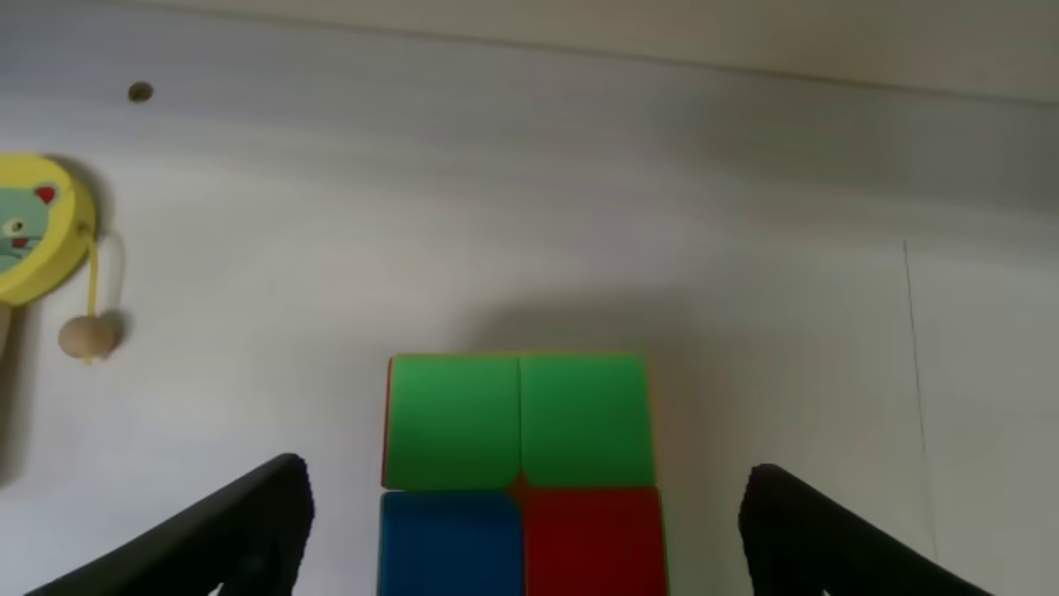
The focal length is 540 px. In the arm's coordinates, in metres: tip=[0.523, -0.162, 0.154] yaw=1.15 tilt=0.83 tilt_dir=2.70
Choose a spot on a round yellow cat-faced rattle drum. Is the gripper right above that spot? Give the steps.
Round yellow cat-faced rattle drum: at (45, 201)
Going straight down, the gripper lands at: (528, 469)
Error right in the picture ≈ -0.145 m
Error up in the picture ≈ 0.073 m
Picture right, in the arm's axes = (cos(yaw), sin(yaw)) = (cos(1.15), sin(1.15)) = (0.408, 0.913)
Picture up, in the arm's axes = (-sin(yaw), cos(yaw)) = (-0.913, 0.408)
Move = error right × picture right + error up × picture up = -0.145 × (0.408, 0.913) + 0.073 × (-0.913, 0.408) = (-0.126, -0.103) m
New position = tip + move = (0.523, -0.162) + (-0.126, -0.103) = (0.397, -0.265) m
Distance to move = √((-0.126)² + (-0.103)²) = 0.163 m
Lined up (within 0.02 m)? 0.163 ≥ 0.02, so no
